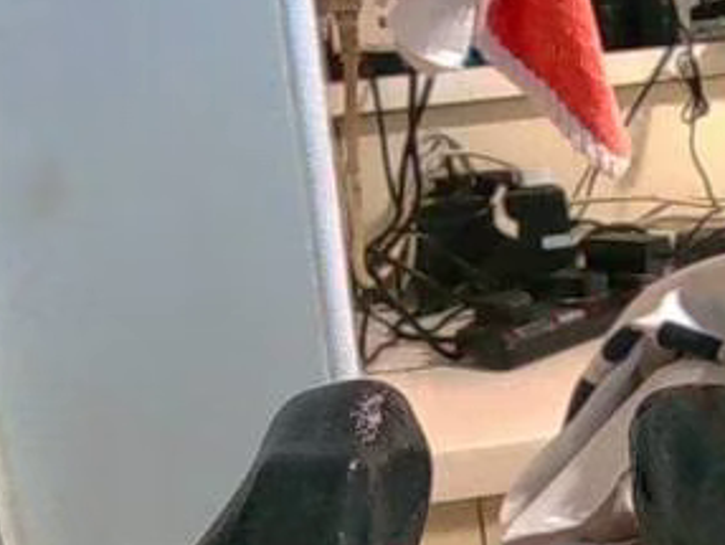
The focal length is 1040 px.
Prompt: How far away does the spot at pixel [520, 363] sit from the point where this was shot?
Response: About 76.9 centimeters from the camera.

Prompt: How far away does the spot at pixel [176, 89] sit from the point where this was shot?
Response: About 35.6 centimeters from the camera.

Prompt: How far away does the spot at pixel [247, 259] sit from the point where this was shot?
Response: About 36.0 centimeters from the camera.

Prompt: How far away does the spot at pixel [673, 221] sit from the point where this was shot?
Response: About 106.0 centimeters from the camera.

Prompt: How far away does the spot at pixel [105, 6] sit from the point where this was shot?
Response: About 35.2 centimeters from the camera.

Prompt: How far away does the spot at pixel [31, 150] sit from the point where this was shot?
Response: About 35.4 centimeters from the camera.

